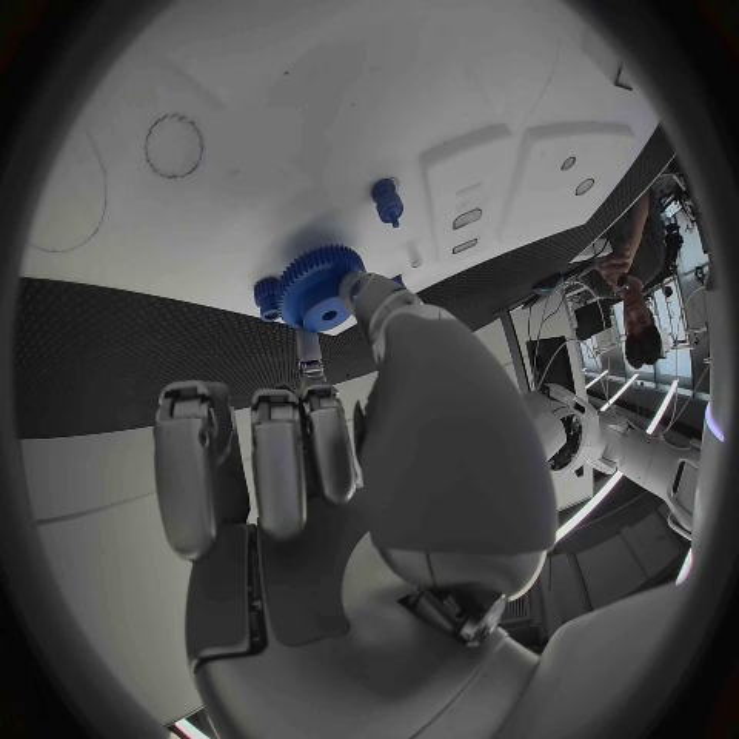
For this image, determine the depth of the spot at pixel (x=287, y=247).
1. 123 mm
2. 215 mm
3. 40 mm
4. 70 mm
1. 123 mm

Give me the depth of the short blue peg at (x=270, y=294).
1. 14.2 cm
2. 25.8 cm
1. 14.2 cm

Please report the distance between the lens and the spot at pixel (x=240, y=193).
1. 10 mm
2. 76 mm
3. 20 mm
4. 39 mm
2. 76 mm

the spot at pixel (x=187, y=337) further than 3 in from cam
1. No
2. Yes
2. Yes

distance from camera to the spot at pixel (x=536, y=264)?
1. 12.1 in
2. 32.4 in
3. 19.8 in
1. 12.1 in

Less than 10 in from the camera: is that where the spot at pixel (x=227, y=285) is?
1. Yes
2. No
1. Yes

